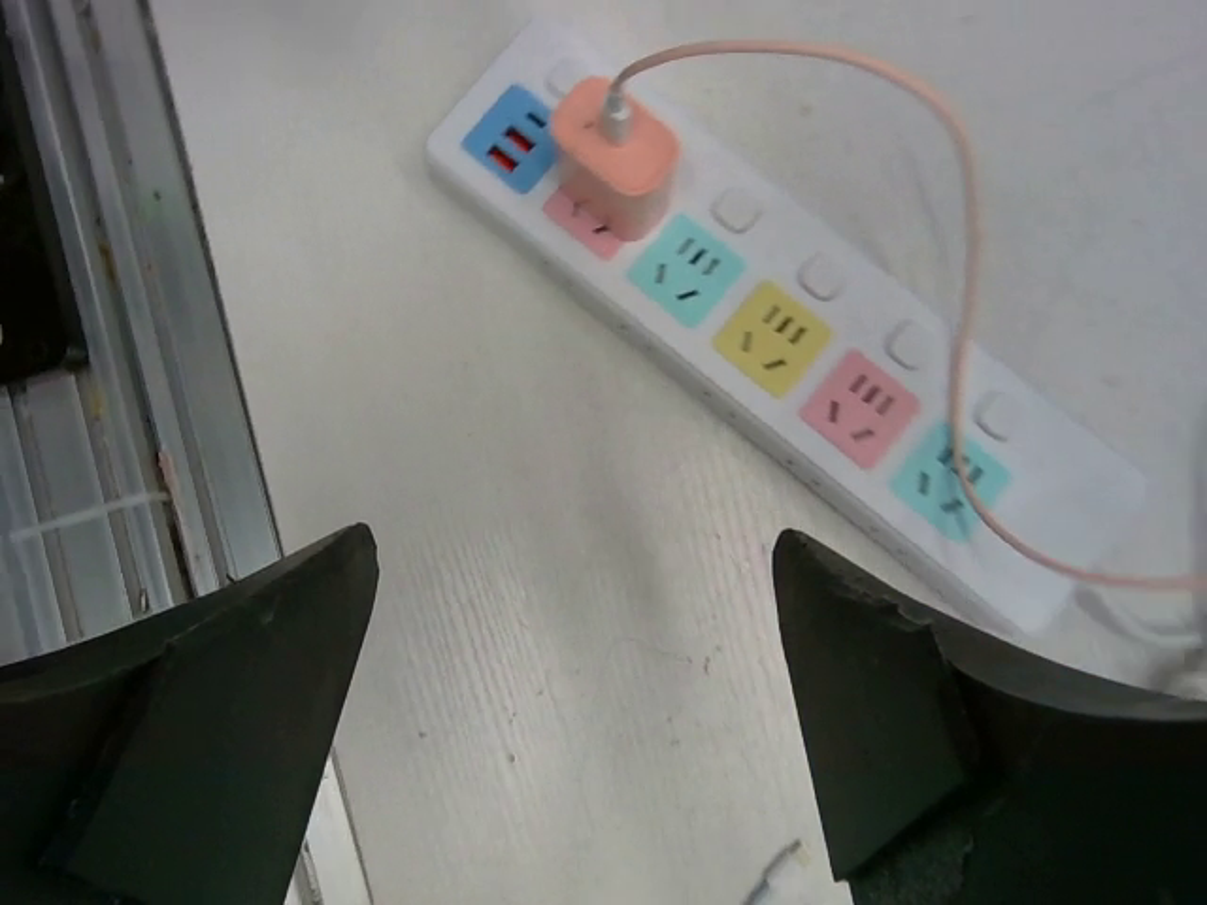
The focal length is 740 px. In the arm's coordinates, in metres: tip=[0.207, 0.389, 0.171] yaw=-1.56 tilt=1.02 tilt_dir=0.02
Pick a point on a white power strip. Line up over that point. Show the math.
White power strip: pixel (757, 306)
Going straight down, the gripper lands at: (597, 552)
Error right in the picture ≈ 0.061 m
Error up in the picture ≈ 0.092 m
Picture right, in the arm's axes = (cos(yaw), sin(yaw)) = (cos(-1.56), sin(-1.56)) = (0.011, -1.000)
Picture up, in the arm's axes = (-sin(yaw), cos(yaw)) = (1.000, 0.011)
Move = error right × picture right + error up × picture up = 0.061 × (0.011, -1.000) + 0.092 × (1.000, 0.011) = (0.093, -0.060) m
New position = tip + move = (0.207, 0.389) + (0.093, -0.060) = (0.300, 0.329) m
Length of the move = √(0.093² + (-0.060)²) = 0.111 m
Lined up to begin with (within 0.02 m)? 0.111 ≥ 0.02, so no
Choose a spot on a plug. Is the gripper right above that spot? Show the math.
Plug: pixel (617, 151)
Going straight down, the gripper lands at: (597, 552)
Error right in the picture ≈ 0.008 m
Error up in the picture ≈ 0.130 m
Picture right, in the arm's axes = (cos(yaw), sin(yaw)) = (cos(-1.56), sin(-1.56)) = (0.011, -1.000)
Picture up, in the arm's axes = (-sin(yaw), cos(yaw)) = (1.000, 0.011)
Move = error right × picture right + error up × picture up = 0.008 × (0.011, -1.000) + 0.130 × (1.000, 0.011) = (0.130, -0.007) m
New position = tip + move = (0.207, 0.389) + (0.130, -0.007) = (0.337, 0.382) m
Length of the move = √(0.130² + (-0.007)²) = 0.130 m
Lined up (within 0.02 m)? 0.130 ≥ 0.02, so no
